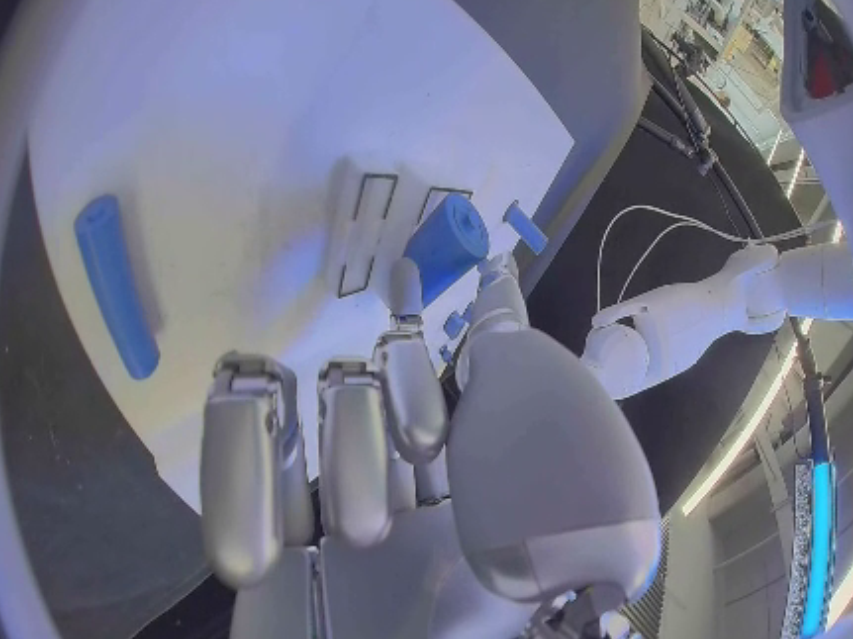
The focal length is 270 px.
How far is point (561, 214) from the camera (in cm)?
45.4
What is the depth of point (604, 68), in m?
0.204
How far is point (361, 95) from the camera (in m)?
0.082
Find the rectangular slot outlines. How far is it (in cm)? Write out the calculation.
Position in the image: (369, 222)
Edges: (346, 295), (380, 175)
Apparent span = sqrt((380 - 346)**2 + (295 - 175)**2) = 125 px
Real span ~ 5.5 cm
Distance = focal length * real span / apparent span = 270 * 5.5 / 125 = 11.9 cm
